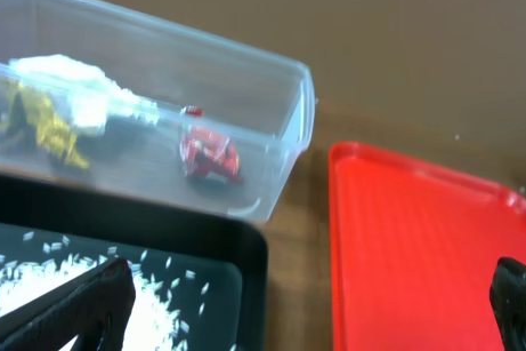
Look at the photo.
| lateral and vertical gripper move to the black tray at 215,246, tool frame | 7.6 cm to the left, then 12.0 cm down |
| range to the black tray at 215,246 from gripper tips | 20.5 cm |
